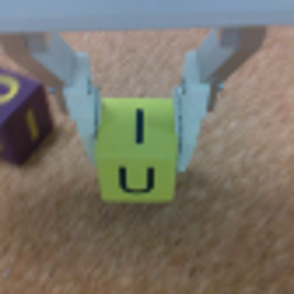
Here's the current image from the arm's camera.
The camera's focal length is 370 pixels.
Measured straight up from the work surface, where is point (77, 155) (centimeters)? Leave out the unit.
0.0
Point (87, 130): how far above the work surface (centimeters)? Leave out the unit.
4.5
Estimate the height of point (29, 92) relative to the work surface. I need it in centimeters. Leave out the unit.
3.6
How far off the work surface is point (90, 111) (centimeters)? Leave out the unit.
5.7
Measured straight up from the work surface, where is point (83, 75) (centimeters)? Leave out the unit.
6.9
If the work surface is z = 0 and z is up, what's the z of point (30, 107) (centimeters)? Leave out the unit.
3.1
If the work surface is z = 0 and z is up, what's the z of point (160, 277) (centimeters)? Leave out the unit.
0.0
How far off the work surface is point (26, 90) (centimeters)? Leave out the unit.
3.6
